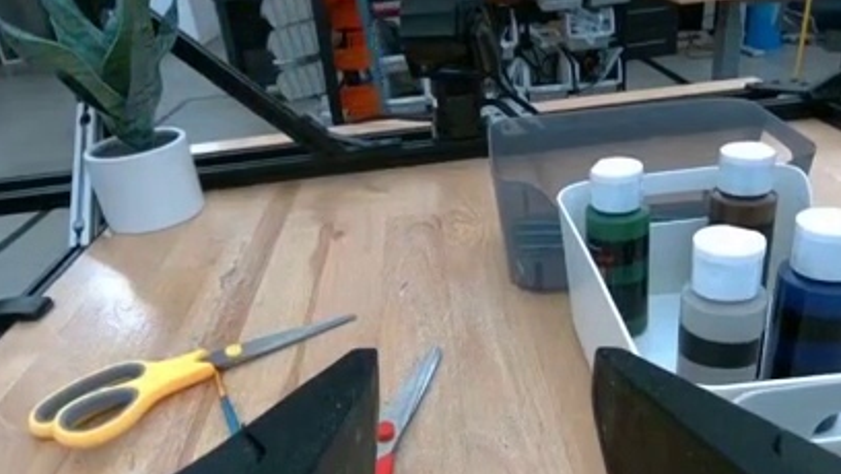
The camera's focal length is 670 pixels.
does the yellow scissors fall within 30 inches of gripper tips

yes

